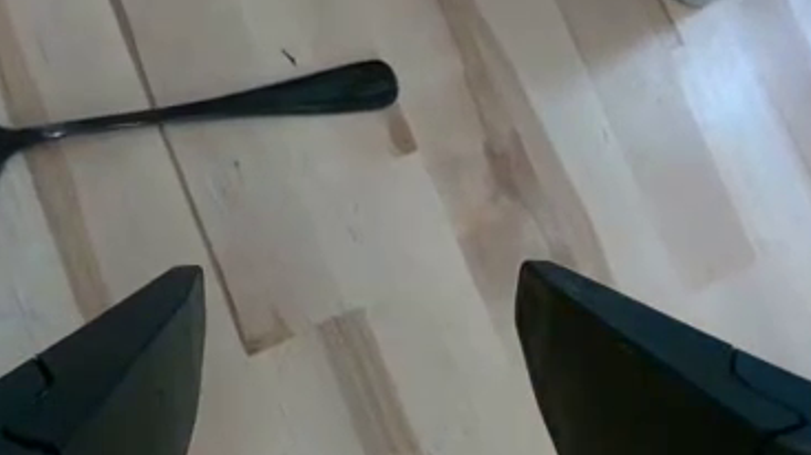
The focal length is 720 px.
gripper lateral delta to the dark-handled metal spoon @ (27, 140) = 3.9 inches to the left
